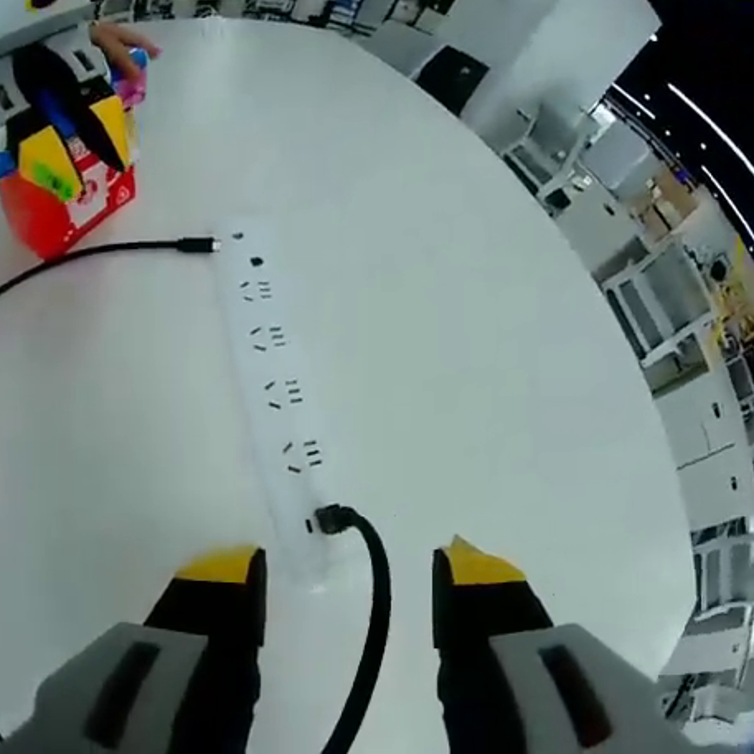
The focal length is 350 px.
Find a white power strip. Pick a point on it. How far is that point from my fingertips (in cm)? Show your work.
Where the fingertips would meet: pixel (373, 520), depth ≈ 12.8 cm
White power strip: pixel (266, 353), depth ≈ 22.9 cm
Ahead = object depth − fingertip depth = 22.9 − 12.8 = 10.1 cm
Right of the fingertips ≈ -6.3 cm
Down from the fingertips ≈ -7.2 cm
Distance = √(ahead² + right² + down²) = √(10.1² + (-6.3)² + (-7.2)²) = 13.9 cm
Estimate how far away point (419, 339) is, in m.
0.28
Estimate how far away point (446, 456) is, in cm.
24.1
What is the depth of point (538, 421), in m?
0.29
